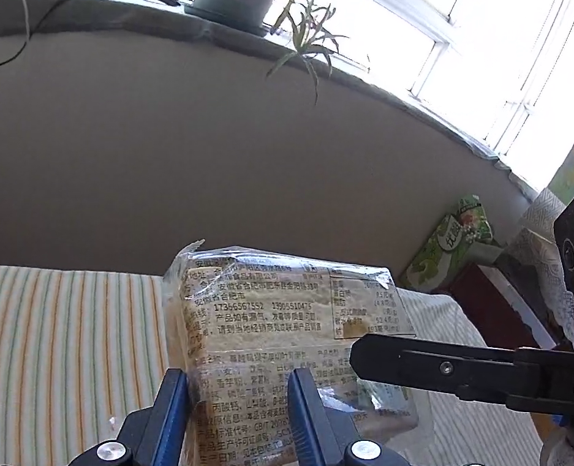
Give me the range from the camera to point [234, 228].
703 mm from the camera.
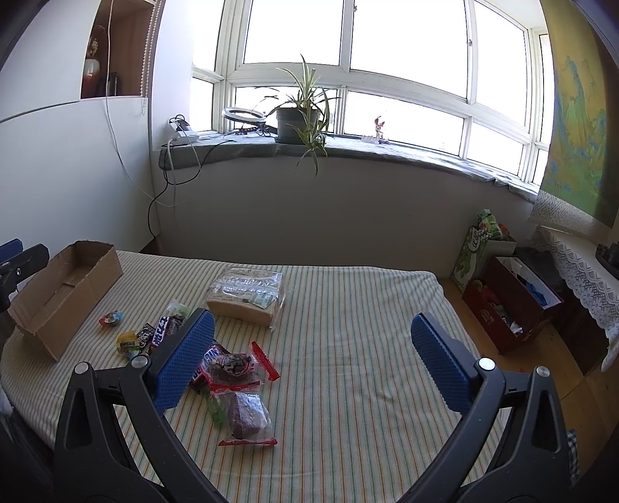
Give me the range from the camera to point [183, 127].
697 mm from the camera.
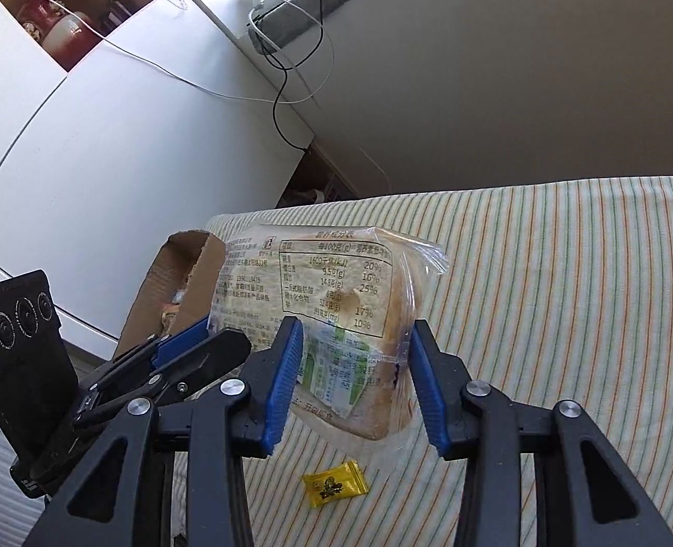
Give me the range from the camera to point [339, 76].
519 mm from the camera.
